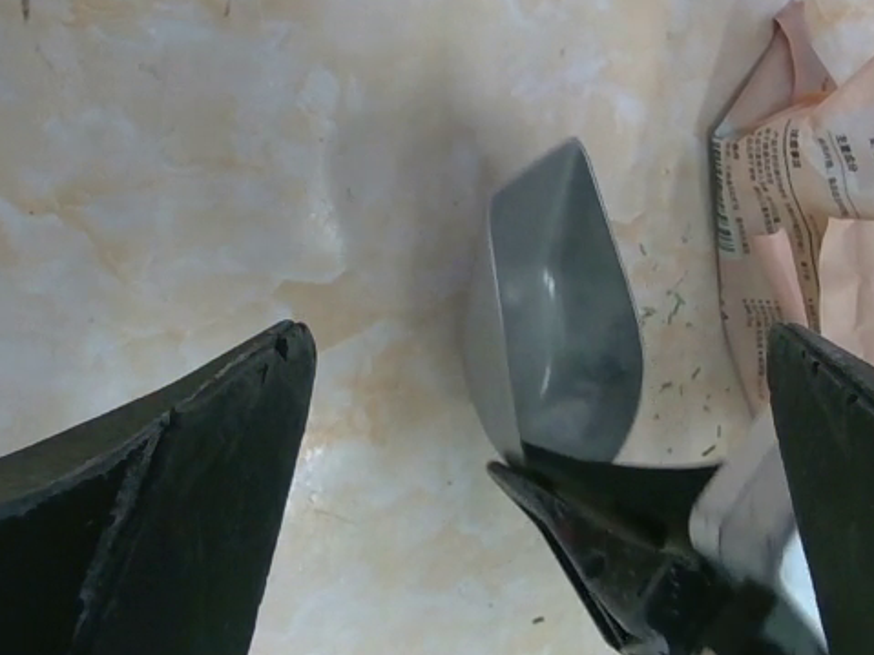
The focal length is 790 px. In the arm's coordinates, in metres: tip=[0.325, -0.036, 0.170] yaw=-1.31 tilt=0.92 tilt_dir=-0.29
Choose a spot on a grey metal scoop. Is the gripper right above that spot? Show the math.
Grey metal scoop: pixel (555, 347)
Going straight down, the gripper lands at: (282, 249)
Offset right in the picture ≈ 0.106 m
Offset up in the picture ≈ -0.047 m
Picture right, in the arm's axes = (cos(yaw), sin(yaw)) = (cos(-1.31), sin(-1.31)) = (0.258, -0.966)
Picture up, in the arm's axes = (-sin(yaw), cos(yaw)) = (0.966, 0.258)
Move = offset right × picture right + offset up × picture up = 0.106 × (0.258, -0.966) + (-0.047) × (0.966, 0.258) = (-0.018, -0.115) m
New position = tip + move = (0.325, -0.036) + (-0.018, -0.115) = (0.307, -0.151) m
Length of the move = √((-0.018)² + (-0.115)²) = 0.116 m
Lined up (within 0.02 m)? 0.116 ≥ 0.02, so no
